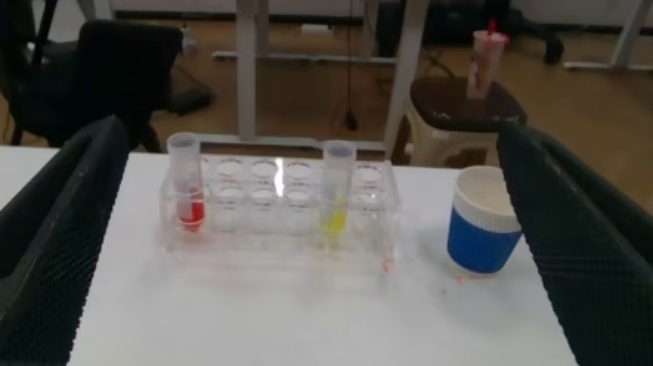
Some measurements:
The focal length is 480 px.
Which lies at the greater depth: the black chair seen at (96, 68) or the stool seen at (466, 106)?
The stool.

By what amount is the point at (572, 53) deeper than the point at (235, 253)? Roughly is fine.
8 ft.

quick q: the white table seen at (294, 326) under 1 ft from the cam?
Nope.

